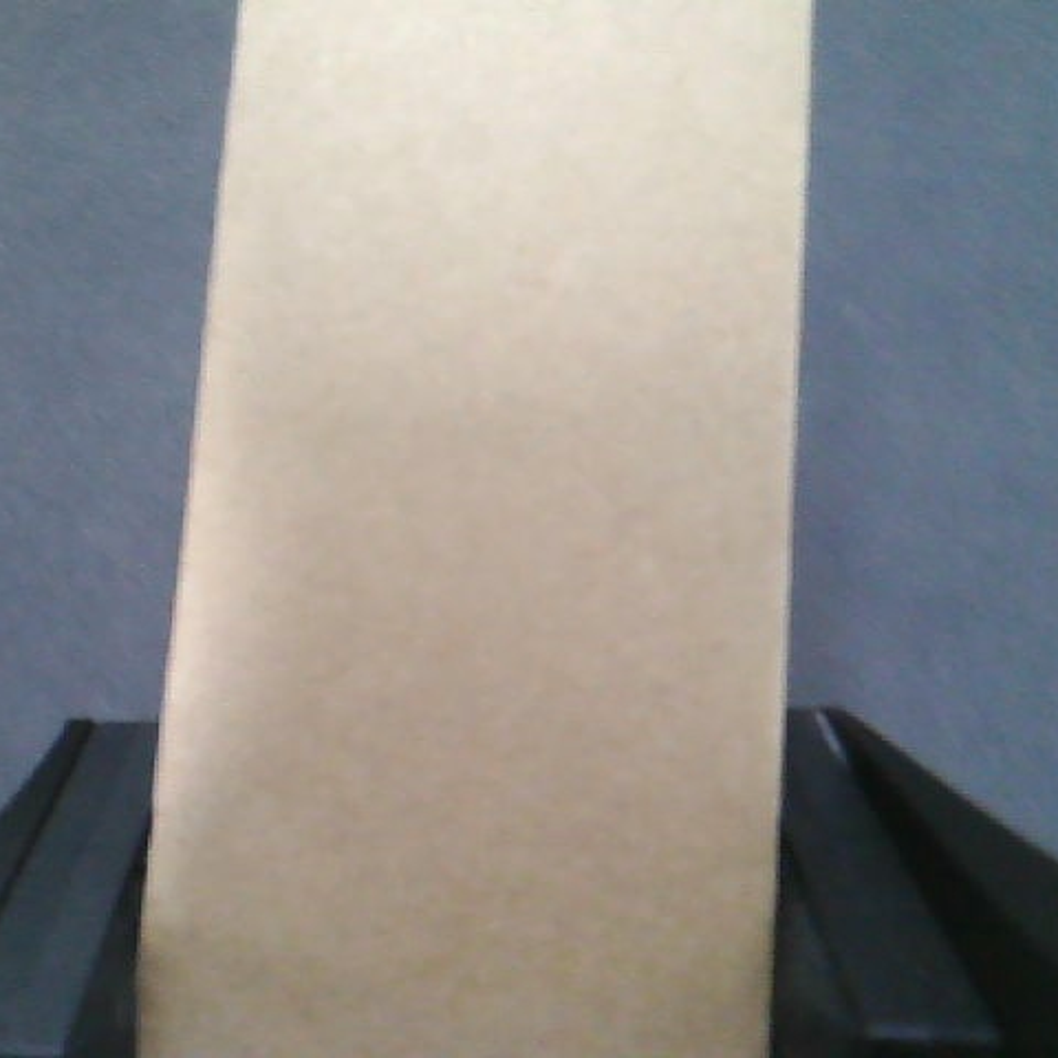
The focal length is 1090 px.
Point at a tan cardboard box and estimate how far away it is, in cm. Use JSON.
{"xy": [488, 530], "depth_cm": 9.0}
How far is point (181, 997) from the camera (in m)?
0.075
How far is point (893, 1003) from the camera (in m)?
0.074
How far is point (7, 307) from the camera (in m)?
0.324
